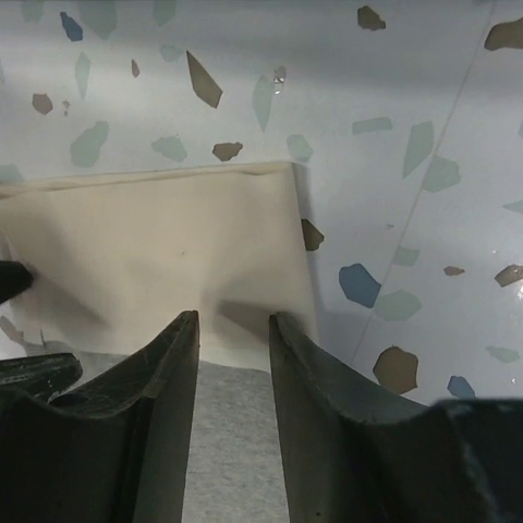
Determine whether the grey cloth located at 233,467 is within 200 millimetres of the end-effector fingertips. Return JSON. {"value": true}
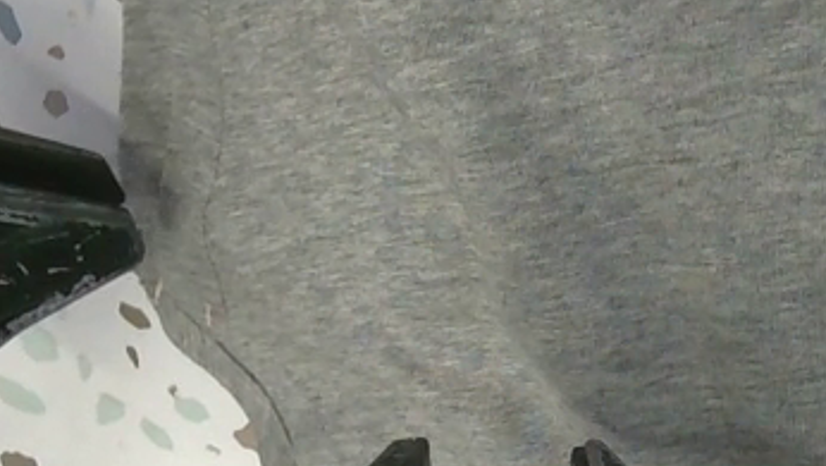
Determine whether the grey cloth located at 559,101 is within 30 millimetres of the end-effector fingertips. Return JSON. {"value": false}
